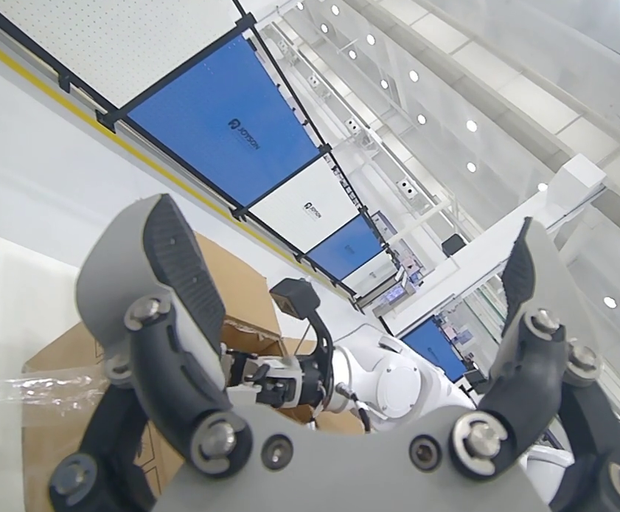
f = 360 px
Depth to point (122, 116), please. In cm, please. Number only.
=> 235
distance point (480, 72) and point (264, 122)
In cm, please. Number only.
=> 811
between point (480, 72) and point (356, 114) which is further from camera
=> point (356, 114)
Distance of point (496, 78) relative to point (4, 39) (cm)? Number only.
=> 964
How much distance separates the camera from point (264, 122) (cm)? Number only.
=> 290
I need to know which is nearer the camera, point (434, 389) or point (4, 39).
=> point (434, 389)
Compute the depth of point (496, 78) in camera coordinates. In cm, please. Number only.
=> 809
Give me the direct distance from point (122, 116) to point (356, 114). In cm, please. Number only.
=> 894
